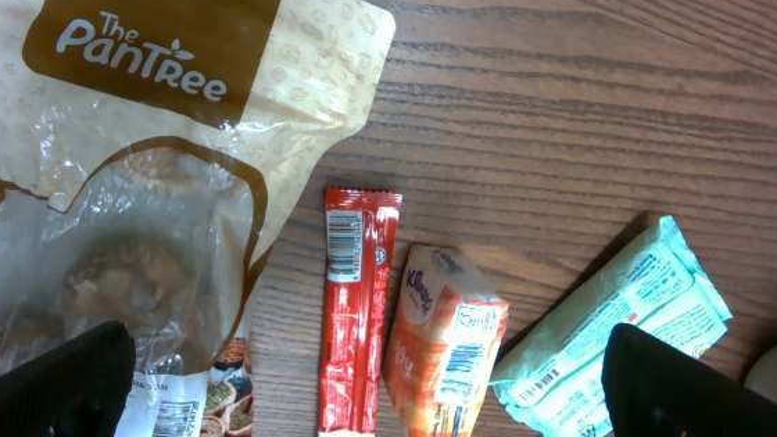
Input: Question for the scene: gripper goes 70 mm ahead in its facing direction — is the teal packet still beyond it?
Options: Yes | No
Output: Yes
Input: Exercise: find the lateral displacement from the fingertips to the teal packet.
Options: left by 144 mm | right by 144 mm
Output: right by 144 mm
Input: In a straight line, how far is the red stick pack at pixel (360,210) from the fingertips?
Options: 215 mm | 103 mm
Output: 103 mm
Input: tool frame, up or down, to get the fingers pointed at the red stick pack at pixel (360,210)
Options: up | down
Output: down
